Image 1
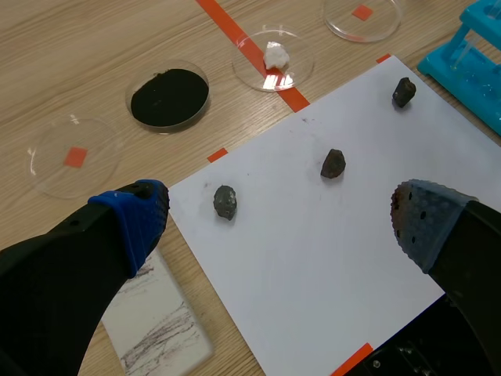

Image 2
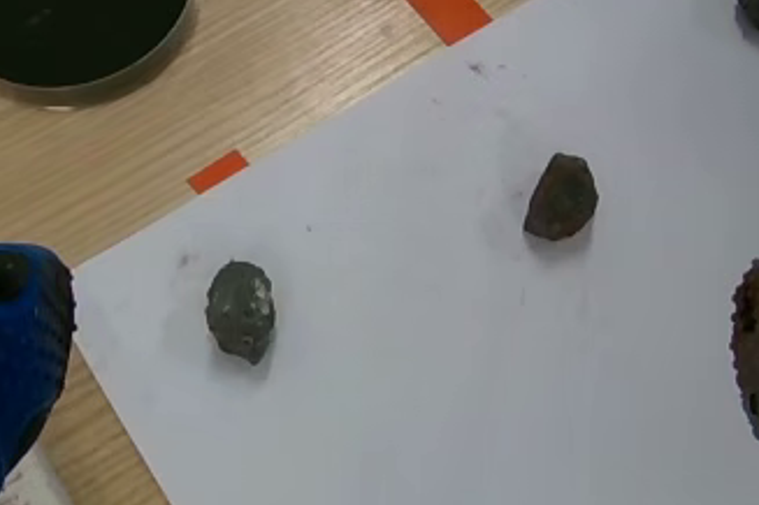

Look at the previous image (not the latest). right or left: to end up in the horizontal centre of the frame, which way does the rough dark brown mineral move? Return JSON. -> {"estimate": "left"}
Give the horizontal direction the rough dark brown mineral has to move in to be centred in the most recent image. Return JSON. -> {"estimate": "left"}
